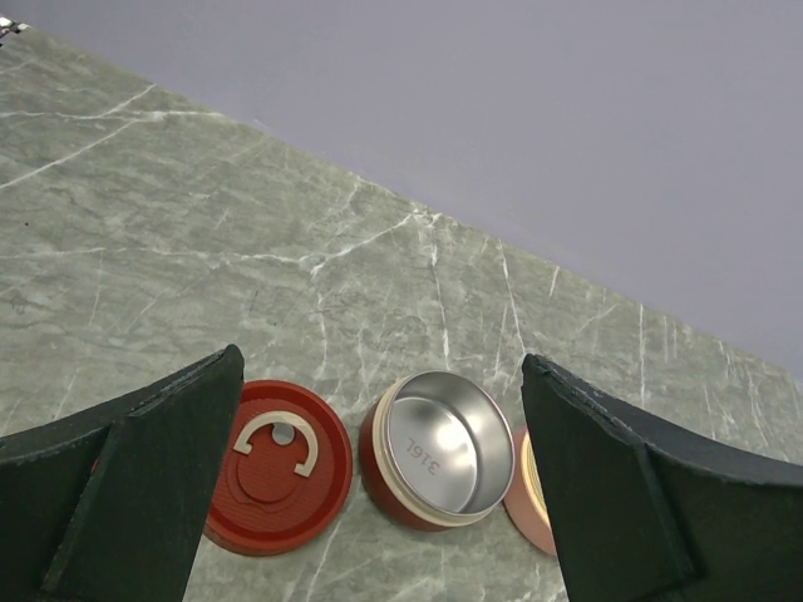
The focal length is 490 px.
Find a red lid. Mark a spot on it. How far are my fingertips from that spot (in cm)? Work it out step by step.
Where the fingertips would meet: at (380, 362), depth ≈ 14.9 cm
Red lid: at (282, 485), depth ≈ 32.7 cm
Ahead = object depth − fingertip depth = 32.7 − 14.9 = 17.8 cm
Right of the fingertips ≈ -7.2 cm
Down from the fingertips ≈ 10.4 cm
Total distance = √(ahead² + right² + down²) = √(17.8² + (-7.2)² + 10.4²) = 21.8 cm
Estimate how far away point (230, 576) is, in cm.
30.0
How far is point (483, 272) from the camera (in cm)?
56.7
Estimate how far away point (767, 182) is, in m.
0.536
